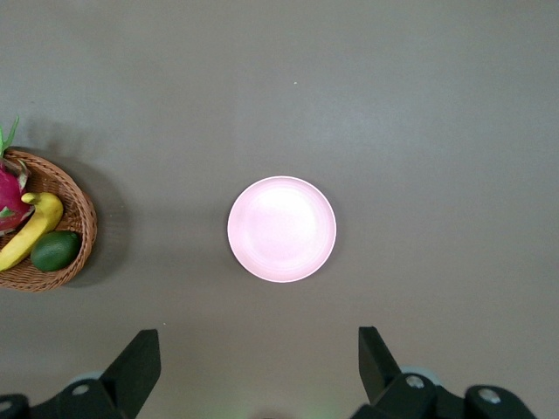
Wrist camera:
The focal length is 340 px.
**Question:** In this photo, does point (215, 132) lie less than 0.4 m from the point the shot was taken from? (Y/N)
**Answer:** N.

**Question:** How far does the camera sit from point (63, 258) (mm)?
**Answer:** 594 mm.

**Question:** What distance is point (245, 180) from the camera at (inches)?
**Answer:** 24.7 in.

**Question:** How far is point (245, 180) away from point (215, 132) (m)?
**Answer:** 0.103 m.

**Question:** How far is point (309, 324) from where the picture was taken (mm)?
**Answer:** 665 mm.

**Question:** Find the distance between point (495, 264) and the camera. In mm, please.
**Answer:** 635 mm.

